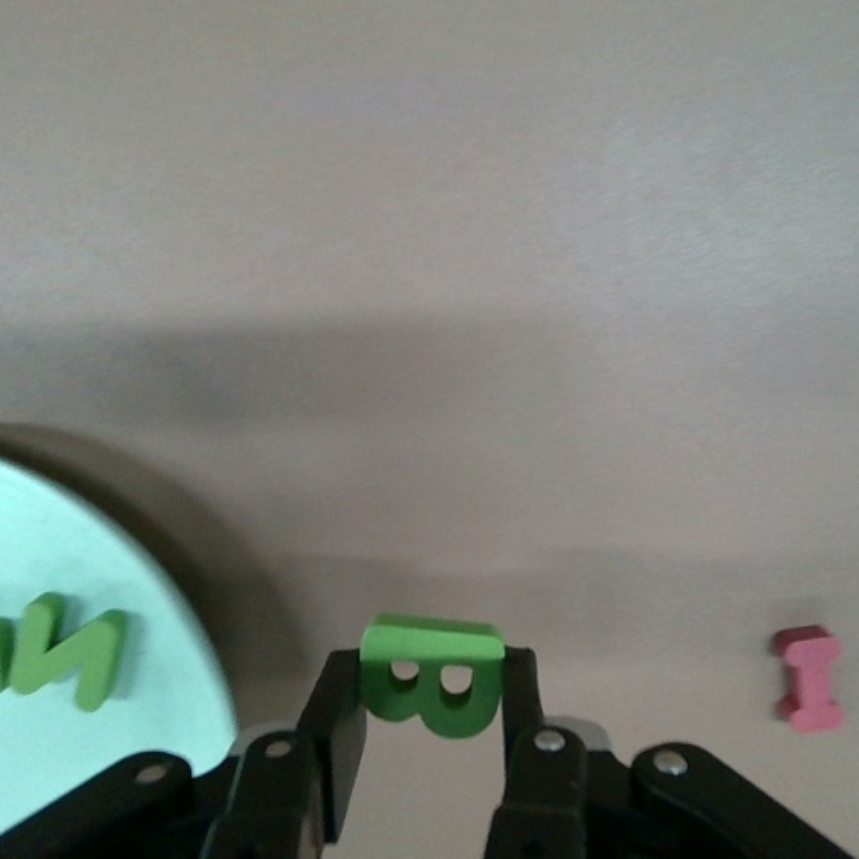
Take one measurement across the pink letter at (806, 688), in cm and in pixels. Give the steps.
Real size ≈ 3.4 cm
Edges: (804, 627), (809, 732)
Apparent size = √((809 - 804)² + (732 - 627)²) = 105 px
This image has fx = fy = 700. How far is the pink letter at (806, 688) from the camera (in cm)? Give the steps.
Depth = focal length · real size / apparent size = 700 · 3.4 / 105 = 22.7 cm
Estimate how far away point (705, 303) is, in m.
0.202
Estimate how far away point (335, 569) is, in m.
0.221
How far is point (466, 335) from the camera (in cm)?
20.5
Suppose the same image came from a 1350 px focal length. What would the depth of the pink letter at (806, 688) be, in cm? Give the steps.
Depth = focal length · real size / apparent size = 1350 · 3.4 / 105 = 43.7 cm
